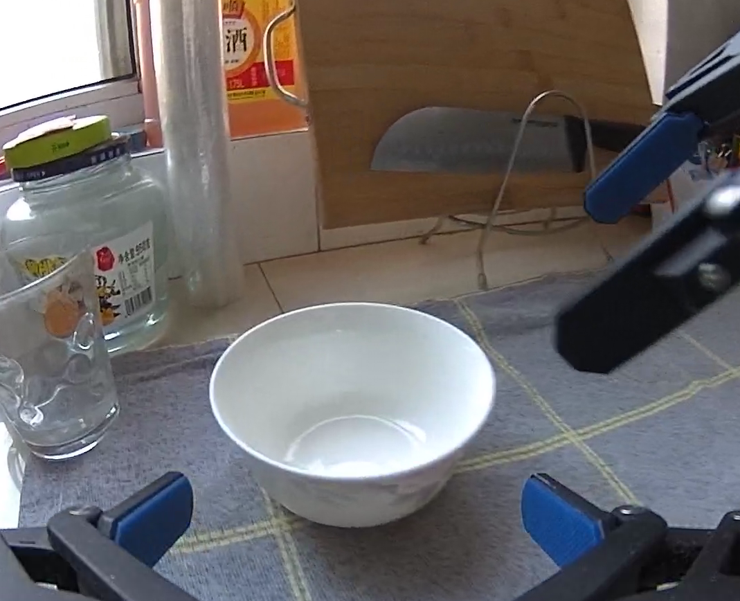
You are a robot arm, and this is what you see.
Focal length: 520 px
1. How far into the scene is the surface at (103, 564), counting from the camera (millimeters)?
I'd say 66 millimeters.
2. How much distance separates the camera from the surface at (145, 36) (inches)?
The surface at (145, 36) sits about 13.6 inches away.
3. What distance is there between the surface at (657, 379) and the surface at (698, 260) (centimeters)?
It comes to 23.4 centimeters.
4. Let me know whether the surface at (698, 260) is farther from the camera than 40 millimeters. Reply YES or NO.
YES
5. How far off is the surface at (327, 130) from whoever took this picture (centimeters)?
Depth: 34.2 centimeters.
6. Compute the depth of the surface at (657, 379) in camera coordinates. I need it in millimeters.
Around 268 millimeters.
